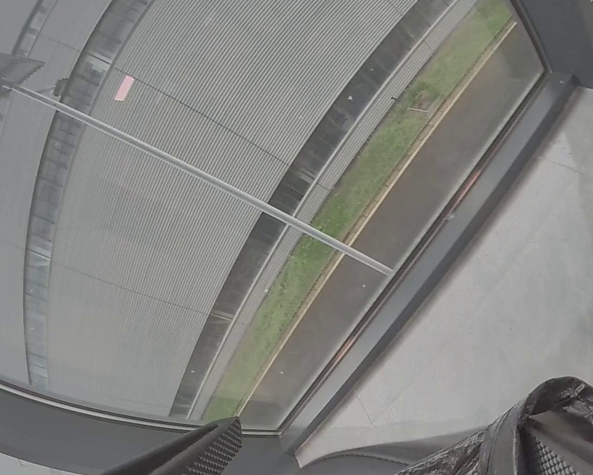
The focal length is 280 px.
> What's the distance from my viewpoint to pixel (387, 275)?
(A) 174 cm
(B) 109 cm
(C) 68 cm
(D) 43 cm
(C) 68 cm
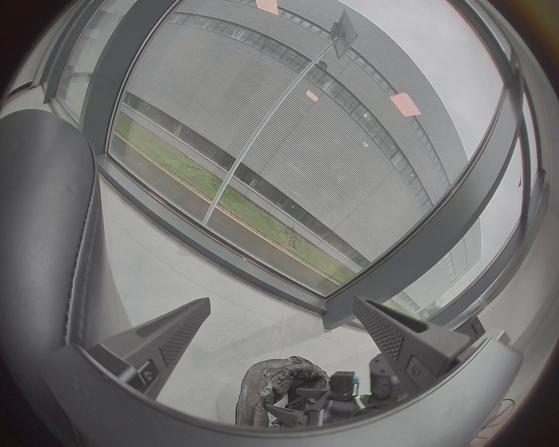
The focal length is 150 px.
> What's the distance from my viewpoint to pixel (211, 156)?
(A) 23 cm
(B) 47 cm
(B) 47 cm
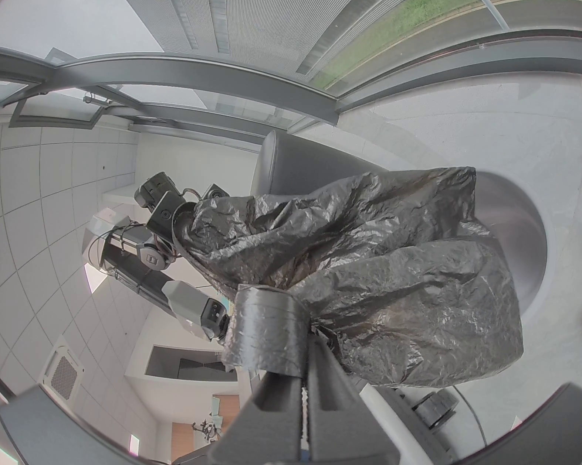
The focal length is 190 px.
> What's the distance from my viewpoint to pixel (139, 150)?
(A) 641 cm
(B) 315 cm
(C) 1305 cm
(B) 315 cm
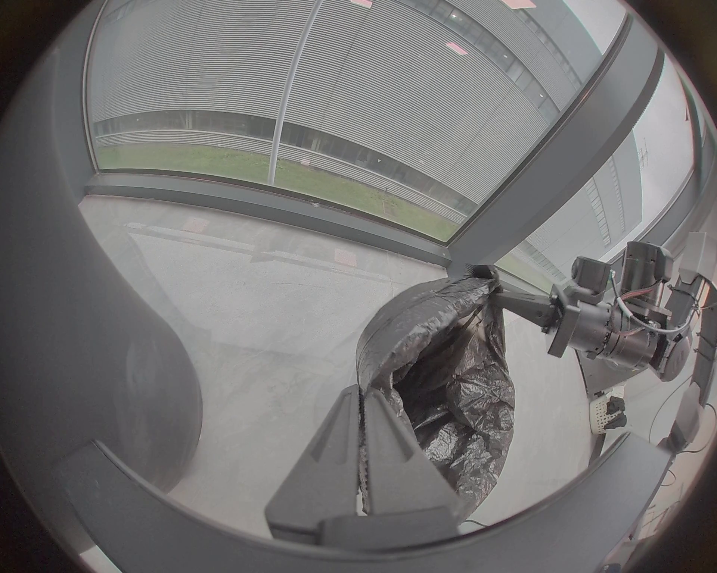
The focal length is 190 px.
> What's the distance from my viewpoint to pixel (356, 316)?
(A) 46 cm
(B) 21 cm
(A) 46 cm
